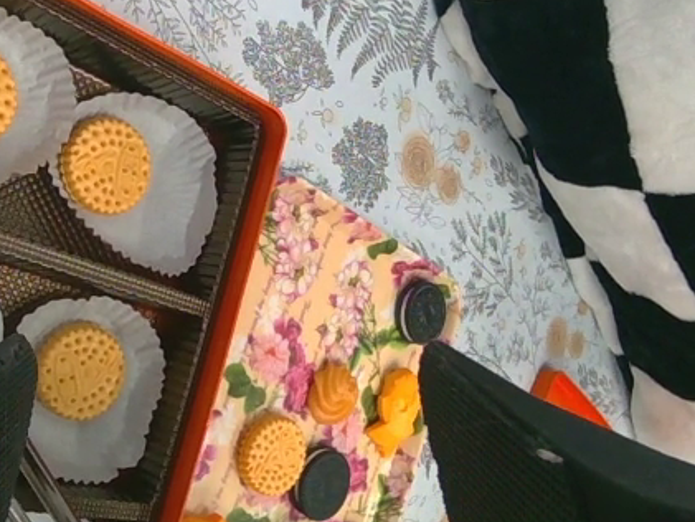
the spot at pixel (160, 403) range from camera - 35.7 centimetres
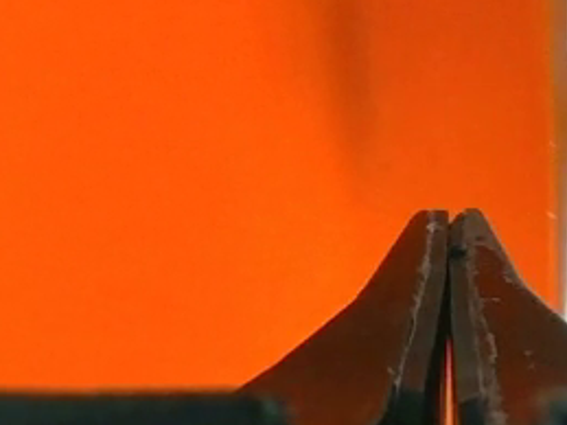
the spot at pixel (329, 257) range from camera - 27.8 centimetres
